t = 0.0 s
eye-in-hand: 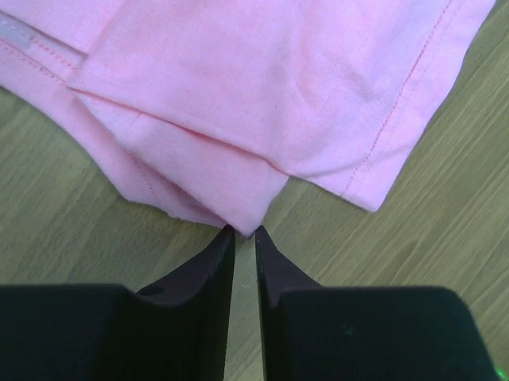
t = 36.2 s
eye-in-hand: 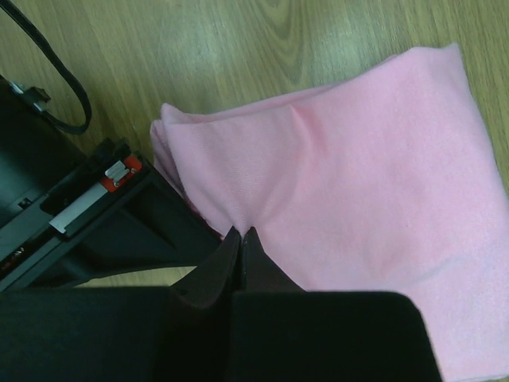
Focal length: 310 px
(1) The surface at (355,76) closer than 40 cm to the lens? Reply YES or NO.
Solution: YES
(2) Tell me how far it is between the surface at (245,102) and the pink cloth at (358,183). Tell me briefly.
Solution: ~9.2 cm
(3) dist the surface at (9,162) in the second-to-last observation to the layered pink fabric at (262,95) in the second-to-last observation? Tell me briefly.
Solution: Somewhere around 10.9 cm.
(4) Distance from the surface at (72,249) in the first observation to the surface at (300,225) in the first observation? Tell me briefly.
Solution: I get 11.2 cm.
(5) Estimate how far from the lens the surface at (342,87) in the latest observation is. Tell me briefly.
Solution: Its depth is about 19.7 cm.
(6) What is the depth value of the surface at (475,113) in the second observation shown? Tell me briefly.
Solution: Depth: 19.0 cm.
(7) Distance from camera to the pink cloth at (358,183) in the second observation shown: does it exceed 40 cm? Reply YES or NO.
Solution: NO
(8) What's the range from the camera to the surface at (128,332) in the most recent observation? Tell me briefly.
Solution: Maybe 3.1 cm.
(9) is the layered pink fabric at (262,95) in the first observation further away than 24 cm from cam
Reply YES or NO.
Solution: NO
